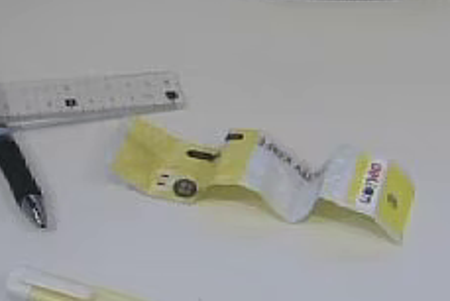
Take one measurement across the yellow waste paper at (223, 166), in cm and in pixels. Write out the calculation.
Actual size ≈ 14.0 cm
Edge pixels: (119, 148), (413, 201)
Apparent size = √((413 - 119)² + (201 - 148)²) = 299 px
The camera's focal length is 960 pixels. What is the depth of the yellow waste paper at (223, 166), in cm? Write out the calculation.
Distance from the camera = focal length · actual size / apparent size = 960 · 14.0 / 299 = 44.9 cm
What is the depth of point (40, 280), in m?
0.398
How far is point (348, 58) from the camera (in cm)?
51.4
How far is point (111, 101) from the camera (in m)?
0.481
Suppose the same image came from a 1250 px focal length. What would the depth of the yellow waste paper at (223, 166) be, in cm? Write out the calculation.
Distance from the camera = focal length · actual size / apparent size = 1250 · 14.0 / 299 = 58.5 cm
